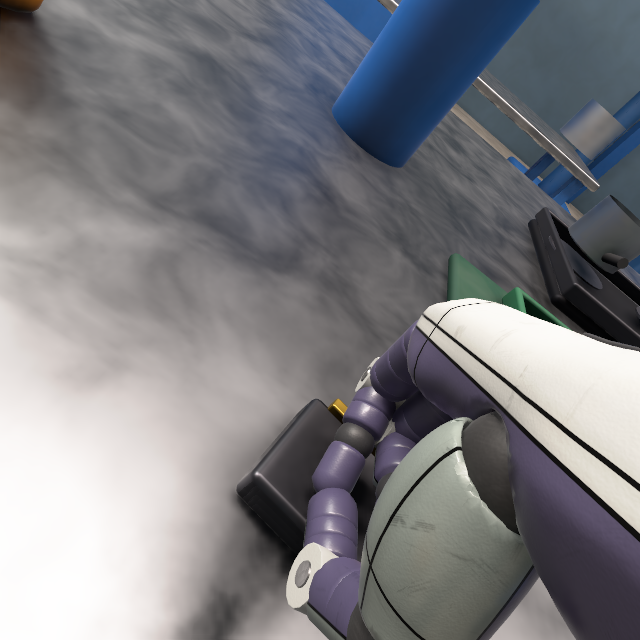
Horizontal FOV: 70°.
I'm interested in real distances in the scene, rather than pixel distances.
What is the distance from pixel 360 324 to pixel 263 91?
0.26 meters

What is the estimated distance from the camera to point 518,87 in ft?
21.02

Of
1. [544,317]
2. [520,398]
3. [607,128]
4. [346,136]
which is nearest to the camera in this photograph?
[520,398]

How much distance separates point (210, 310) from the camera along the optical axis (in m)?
0.21

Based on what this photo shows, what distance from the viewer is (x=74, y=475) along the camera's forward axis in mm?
135

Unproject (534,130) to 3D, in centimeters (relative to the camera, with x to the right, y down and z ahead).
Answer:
(100.2, -88.5, 212.9)

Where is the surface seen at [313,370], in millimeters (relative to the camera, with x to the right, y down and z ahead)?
(-3, 24, 221)

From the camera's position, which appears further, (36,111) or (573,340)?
(36,111)

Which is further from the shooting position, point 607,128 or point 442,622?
point 607,128

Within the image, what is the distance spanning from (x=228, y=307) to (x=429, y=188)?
363 millimetres

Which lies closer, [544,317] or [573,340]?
[573,340]

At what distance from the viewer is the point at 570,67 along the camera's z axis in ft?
20.12

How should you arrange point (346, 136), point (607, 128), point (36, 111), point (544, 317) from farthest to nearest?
1. point (607, 128)
2. point (346, 136)
3. point (544, 317)
4. point (36, 111)

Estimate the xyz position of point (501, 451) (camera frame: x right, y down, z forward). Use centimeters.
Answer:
(3.0, 2.2, 7.5)

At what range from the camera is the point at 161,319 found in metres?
0.19

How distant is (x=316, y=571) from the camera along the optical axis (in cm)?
12.0

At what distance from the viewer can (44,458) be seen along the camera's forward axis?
0.437ft

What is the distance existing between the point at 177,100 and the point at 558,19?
7.42 metres

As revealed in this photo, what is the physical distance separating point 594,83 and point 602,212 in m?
7.27

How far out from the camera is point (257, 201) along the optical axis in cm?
28.6

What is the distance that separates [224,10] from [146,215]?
0.38 meters

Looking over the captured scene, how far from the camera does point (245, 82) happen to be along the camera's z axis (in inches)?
15.43

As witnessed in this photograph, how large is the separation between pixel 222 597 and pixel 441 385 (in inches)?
3.77
